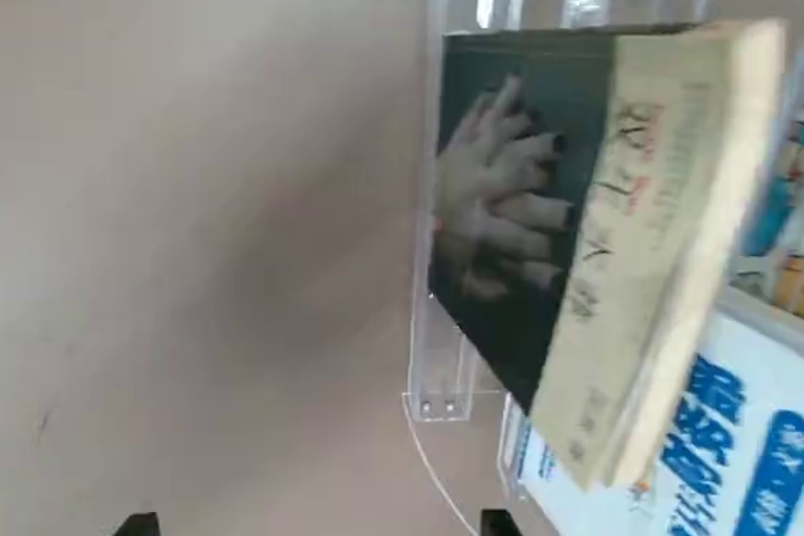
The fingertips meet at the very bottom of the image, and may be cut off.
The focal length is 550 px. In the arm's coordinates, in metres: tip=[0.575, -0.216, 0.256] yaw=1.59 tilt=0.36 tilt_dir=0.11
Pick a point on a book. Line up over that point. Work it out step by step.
Book: at (523, 222)
Going straight down, the gripper lands at: (330, 238)
Gap right in the image ≈ 0.093 m
Gap up in the image ≈ 0.044 m
Image right, in the arm's axes = (cos(yaw), sin(yaw)) = (cos(1.59), sin(1.59)) = (-0.019, 1.000)
Image up, in the arm's axes = (-sin(yaw), cos(yaw)) = (-1.000, -0.019)
Move = gap right × image right + gap up × image up = 0.093 × (-0.019, 1.000) + 0.044 × (-1.000, -0.019) = (-0.046, 0.092) m
Target = tip + move = (0.575, -0.216) + (-0.046, 0.092) = (0.529, -0.124) m
Distance to move = √((-0.046)² + 0.092²) = 0.103 m
Already lined up (within 0.02 m)? 0.103 ≥ 0.02, so no
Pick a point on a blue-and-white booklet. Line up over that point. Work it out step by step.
Blue-and-white booklet: at (692, 460)
Going straight down, the gripper lands at: (330, 238)
Gap right in the image ≈ 0.142 m
Gap up in the image ≈ -0.028 m
Image right, in the arm's axes = (cos(yaw), sin(yaw)) = (cos(1.59), sin(1.59)) = (-0.019, 1.000)
Image up, in the arm's axes = (-sin(yaw), cos(yaw)) = (-1.000, -0.019)
Move = gap right × image right + gap up × image up = 0.142 × (-0.019, 1.000) + (-0.028) × (-1.000, -0.019) = (0.025, 0.143) m
Target = tip + move = (0.575, -0.216) + (0.025, 0.143) = (0.600, -0.073) m
Distance to move = √(0.025² + 0.143²) = 0.145 m
Already lined up (within 0.02 m)? 0.145 ≥ 0.02, so no
